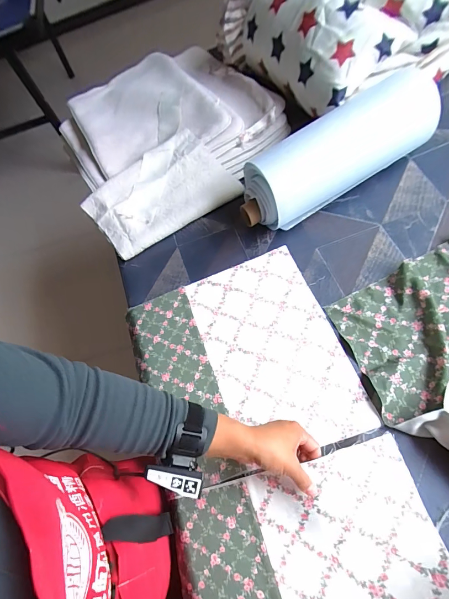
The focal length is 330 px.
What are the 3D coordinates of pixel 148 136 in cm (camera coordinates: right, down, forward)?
(-18.8, -37.1, 87.0)

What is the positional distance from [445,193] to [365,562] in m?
0.65

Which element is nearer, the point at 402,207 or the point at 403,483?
the point at 403,483

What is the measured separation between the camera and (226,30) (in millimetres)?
872

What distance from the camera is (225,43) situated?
2.950 ft

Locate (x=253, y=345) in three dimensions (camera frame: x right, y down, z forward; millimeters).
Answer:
(49, 90, 564)

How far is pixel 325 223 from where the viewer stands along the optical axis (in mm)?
678

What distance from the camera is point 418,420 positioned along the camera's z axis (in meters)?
0.44

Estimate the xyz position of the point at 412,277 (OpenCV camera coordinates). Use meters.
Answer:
(0.304, -0.024, 0.559)

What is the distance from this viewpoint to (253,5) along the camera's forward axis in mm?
845

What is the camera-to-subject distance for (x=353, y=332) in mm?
549

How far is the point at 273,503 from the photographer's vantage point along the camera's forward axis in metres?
0.42

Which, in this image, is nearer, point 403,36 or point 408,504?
point 408,504

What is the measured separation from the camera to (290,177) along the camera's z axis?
651 millimetres

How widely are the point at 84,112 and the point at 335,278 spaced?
0.79 metres

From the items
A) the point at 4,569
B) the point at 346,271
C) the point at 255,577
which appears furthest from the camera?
the point at 346,271

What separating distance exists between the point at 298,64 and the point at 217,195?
0.30 m

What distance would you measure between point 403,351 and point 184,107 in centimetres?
72.2

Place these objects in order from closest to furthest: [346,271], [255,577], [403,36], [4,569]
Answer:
1. [4,569]
2. [255,577]
3. [346,271]
4. [403,36]

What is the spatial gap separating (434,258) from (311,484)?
43.9cm

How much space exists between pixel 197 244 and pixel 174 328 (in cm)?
19.6

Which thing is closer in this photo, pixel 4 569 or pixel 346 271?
pixel 4 569

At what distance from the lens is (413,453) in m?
0.44
